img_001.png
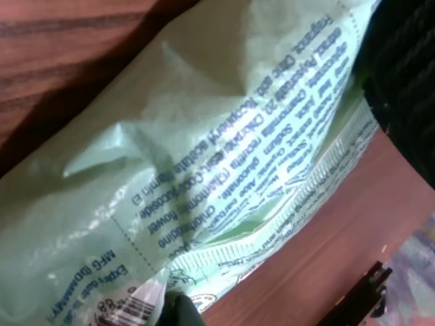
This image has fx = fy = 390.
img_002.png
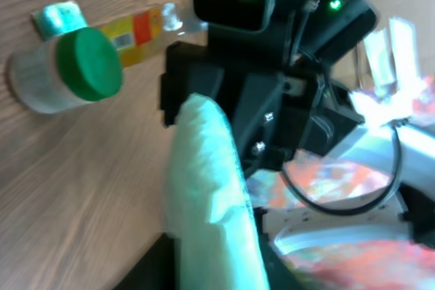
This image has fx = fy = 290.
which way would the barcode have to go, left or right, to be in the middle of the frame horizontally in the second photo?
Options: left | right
right
